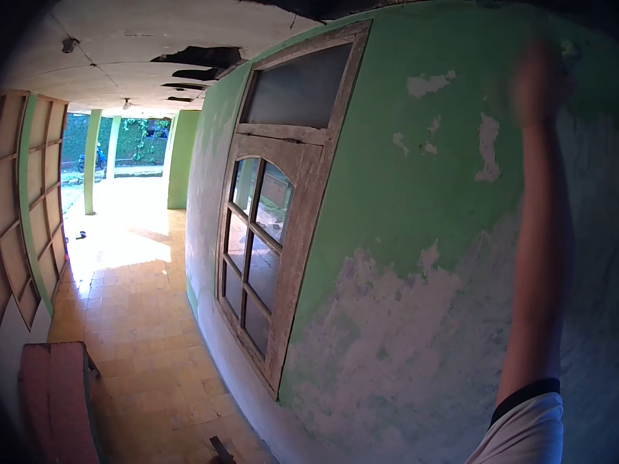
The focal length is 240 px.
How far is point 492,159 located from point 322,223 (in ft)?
1.37

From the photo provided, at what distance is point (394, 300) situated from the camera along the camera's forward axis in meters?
0.43

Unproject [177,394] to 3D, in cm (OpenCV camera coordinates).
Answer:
(-112.9, 129.6, 138.7)

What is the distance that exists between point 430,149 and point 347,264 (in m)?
0.31

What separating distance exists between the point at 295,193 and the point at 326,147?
17.1cm

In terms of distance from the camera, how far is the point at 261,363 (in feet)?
3.25

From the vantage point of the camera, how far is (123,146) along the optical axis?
842.3cm

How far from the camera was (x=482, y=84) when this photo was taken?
0.865ft

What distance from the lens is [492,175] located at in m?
0.28

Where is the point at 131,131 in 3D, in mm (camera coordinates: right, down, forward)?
(-8821, -5012, 8451)

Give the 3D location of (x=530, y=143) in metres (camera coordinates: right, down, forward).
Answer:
(0.253, -0.109, 0.170)

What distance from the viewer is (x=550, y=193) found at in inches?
6.18

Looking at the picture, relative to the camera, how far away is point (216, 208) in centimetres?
131.7

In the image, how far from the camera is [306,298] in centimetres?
65.8

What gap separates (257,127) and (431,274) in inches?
32.83

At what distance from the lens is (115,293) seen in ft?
6.99
